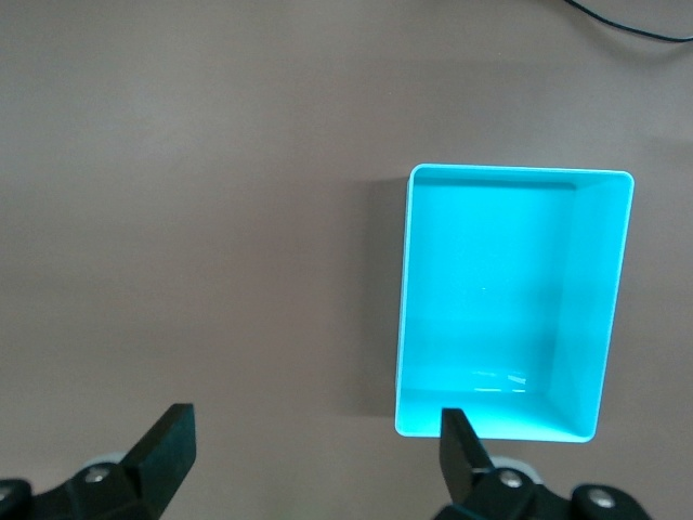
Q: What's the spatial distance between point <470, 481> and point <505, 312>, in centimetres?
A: 49.8 cm
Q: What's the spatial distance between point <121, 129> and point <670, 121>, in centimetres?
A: 70.2 cm
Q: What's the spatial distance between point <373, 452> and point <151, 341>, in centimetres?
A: 35.9 cm
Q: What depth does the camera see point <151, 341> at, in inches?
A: 23.3 in
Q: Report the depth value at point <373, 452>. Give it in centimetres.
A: 61.7 cm
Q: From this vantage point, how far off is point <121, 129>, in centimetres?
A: 53.9 cm
